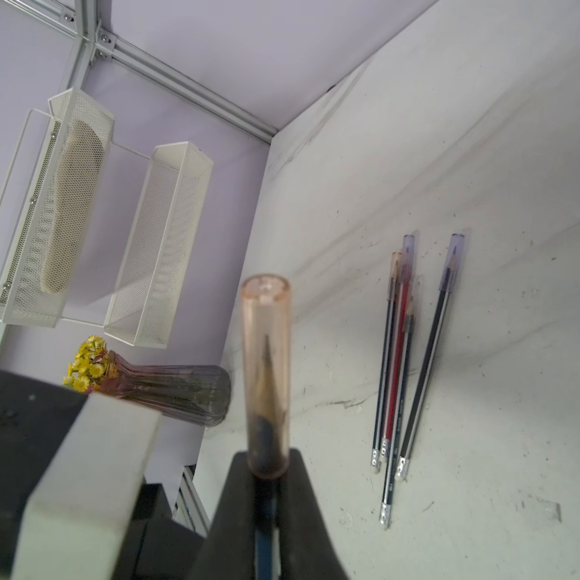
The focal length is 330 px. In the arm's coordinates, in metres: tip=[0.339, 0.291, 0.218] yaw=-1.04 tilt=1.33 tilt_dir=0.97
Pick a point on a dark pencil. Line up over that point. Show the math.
Dark pencil: at (455, 252)
Spot straight below the gripper: (265, 468)
Gap right in the image ≈ -0.009 m, ignoring height (the point only appears right of the landing spot because of the viewpoint)
Gap up in the image ≈ 0.166 m
Image right, in the arm's axes = (cos(yaw), sin(yaw)) = (cos(-1.04), sin(-1.04)) = (0.506, -0.862)
Image up, in the arm's axes = (-sin(yaw), cos(yaw)) = (0.862, 0.506)
Move = gap right × image right + gap up × image up = -0.009 × (0.506, -0.862) + 0.166 × (0.862, 0.506) = (0.139, 0.092) m
Goal = tip + move = (0.339, 0.291) + (0.139, 0.092) = (0.478, 0.383) m
Distance to move = √(0.139² + 0.092²) = 0.167 m
Lined up already (within 0.02 m)? 0.167 ≥ 0.02, so no
